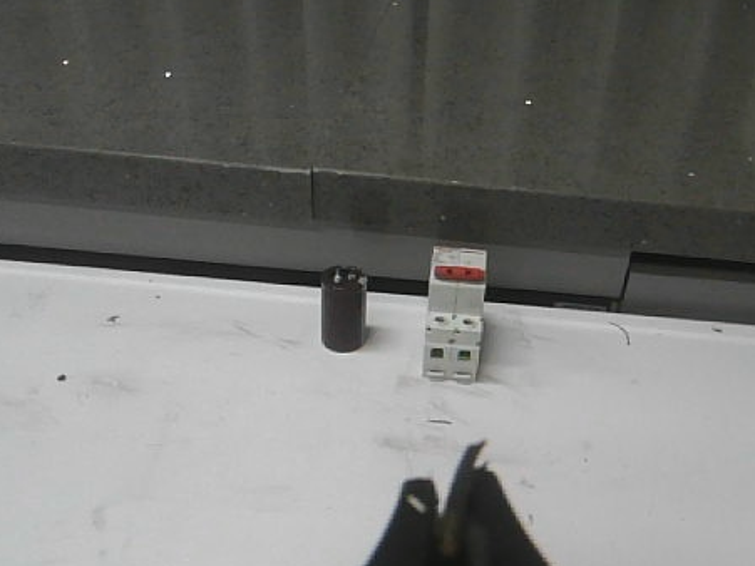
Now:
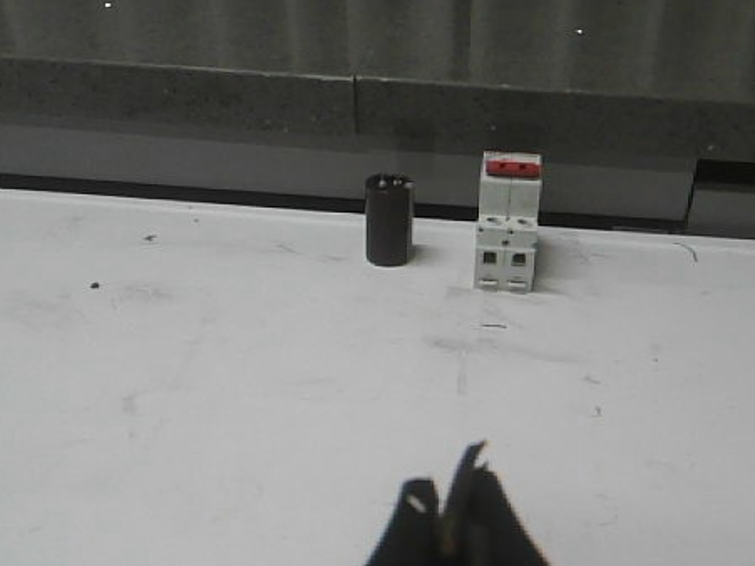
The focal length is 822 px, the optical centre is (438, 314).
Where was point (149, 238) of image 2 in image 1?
[112, 319]
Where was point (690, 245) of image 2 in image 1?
[624, 326]
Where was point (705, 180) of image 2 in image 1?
[640, 262]
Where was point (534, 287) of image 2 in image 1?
[479, 376]
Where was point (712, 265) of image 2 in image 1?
[643, 349]
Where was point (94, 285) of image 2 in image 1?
[61, 377]
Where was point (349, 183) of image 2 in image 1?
[305, 257]
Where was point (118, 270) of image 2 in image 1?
[83, 359]
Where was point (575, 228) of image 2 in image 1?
[519, 305]
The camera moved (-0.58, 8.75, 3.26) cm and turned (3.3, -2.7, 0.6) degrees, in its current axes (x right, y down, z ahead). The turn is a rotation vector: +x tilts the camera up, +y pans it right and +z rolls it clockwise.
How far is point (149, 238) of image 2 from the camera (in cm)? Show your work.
Same point in image 1: (112, 319)
Lens distortion: small
Corrected for the turn = (112, 319) rotated by (-3.3, 2.7, -0.6) degrees = (156, 369)
Parallax in y = 369 - 238 = 131 px
Pixels from centre = 369 - 314 = 55 px
Depth = (focal length * move down - pixels from centre * move ahead) / parallax = (822 * 8.75 - 55 * 3.26) / 131 = (7192.5 - 179.3) / 131 = 7013.2 / 131 = 53.5 cm
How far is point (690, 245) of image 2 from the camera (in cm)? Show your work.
Same point in image 1: (624, 326)
Lens distortion: small
Corrected for the turn = (624, 326) rotated by (-3.3, 2.7, -0.6) degrees = (666, 372)
Parallax in y = 372 - 245 = 127 px
Pixels from centre = 372 - 314 = 58 px
Depth = (focal length * move down - pixels from centre * move ahead) / parallax = (822 * 8.75 - 58 * 3.26) / 127 = (7192.5 - 189.08) / 127 = 7003.42 / 127 = 55.1 cm
